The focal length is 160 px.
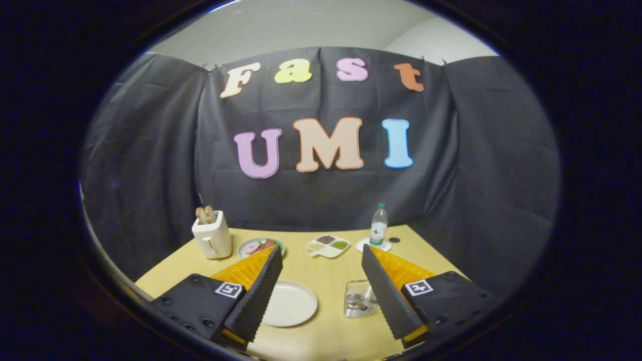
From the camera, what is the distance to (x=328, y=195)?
2.789ft

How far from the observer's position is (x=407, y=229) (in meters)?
0.78

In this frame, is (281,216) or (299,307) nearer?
(299,307)

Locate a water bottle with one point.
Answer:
(378, 225)

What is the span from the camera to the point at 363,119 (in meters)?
0.74

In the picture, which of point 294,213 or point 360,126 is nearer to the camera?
point 360,126

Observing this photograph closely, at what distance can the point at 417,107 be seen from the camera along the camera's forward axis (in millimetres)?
703

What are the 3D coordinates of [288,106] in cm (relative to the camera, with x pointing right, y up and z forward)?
(-18.4, 46.8, 72.5)

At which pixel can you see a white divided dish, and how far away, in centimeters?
[328, 245], 67.3 centimeters

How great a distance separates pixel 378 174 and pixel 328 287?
63.9cm

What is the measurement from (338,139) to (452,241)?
96.3 cm

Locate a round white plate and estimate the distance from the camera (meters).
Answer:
[290,304], 0.329 meters

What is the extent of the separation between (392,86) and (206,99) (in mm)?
1126

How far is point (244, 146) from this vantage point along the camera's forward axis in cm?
78.7

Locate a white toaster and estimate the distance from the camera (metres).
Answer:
(212, 234), 0.491 metres

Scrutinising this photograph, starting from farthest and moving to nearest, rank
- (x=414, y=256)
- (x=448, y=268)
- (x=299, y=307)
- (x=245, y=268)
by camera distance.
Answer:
1. (x=414, y=256)
2. (x=448, y=268)
3. (x=299, y=307)
4. (x=245, y=268)

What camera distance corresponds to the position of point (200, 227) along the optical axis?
0.47 m

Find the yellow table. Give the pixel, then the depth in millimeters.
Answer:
(326, 281), 447 millimeters

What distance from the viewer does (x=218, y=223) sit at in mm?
539

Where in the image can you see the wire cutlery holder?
(358,299)

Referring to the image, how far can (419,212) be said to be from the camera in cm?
83.7

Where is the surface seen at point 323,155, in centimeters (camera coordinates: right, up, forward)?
(-0.6, 18.1, 79.4)

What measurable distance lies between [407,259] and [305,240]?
18.49 inches
